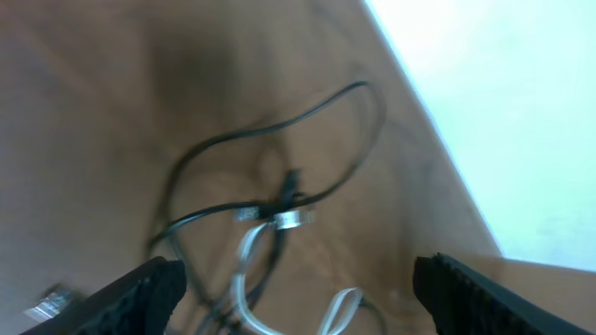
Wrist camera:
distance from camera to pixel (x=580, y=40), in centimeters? 35.6 centimeters
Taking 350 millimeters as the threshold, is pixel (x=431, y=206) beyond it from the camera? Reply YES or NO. YES
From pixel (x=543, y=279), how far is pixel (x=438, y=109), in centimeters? 61.2 centimeters
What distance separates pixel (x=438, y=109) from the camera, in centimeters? 53.3 centimeters
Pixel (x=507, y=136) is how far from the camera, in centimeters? 51.4 centimeters
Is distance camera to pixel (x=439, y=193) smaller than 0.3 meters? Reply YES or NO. NO
